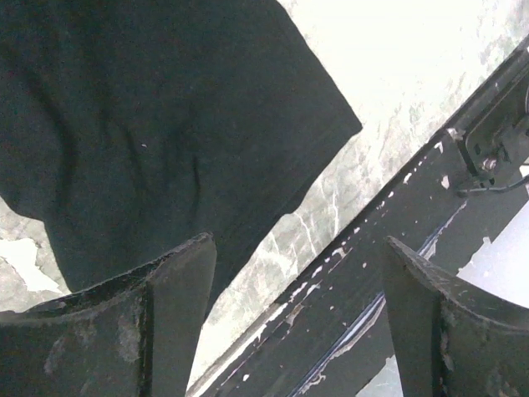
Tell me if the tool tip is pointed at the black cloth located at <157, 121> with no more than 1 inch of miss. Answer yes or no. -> no
